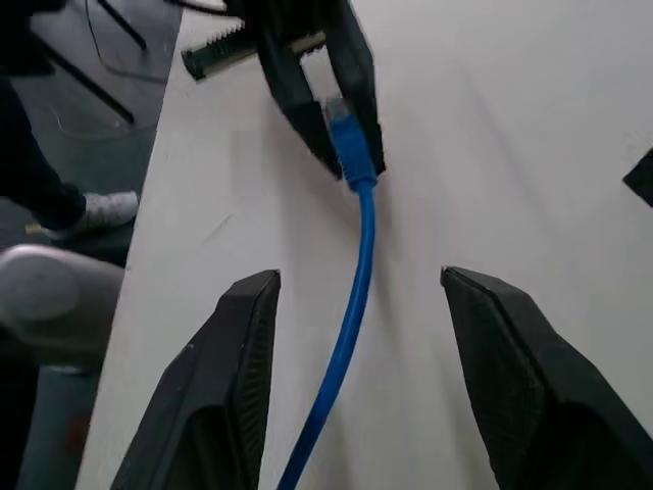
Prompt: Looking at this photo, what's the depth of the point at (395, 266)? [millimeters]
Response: 190 mm

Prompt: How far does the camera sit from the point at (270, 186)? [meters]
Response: 0.22 m

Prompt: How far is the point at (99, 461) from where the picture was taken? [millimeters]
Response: 155 mm

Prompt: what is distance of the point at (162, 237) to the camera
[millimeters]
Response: 209 mm

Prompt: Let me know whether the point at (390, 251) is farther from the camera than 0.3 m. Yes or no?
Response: no

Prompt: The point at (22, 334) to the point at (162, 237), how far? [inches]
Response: 8 in

